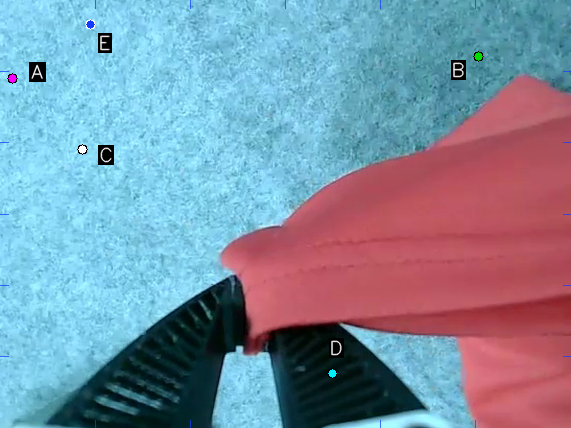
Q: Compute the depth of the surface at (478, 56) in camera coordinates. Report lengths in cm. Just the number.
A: 21.3
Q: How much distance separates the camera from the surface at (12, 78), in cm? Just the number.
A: 30.3
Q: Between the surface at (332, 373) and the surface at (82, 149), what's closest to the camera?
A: surface at (332, 373)
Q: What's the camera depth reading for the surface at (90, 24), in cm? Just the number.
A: 27.4
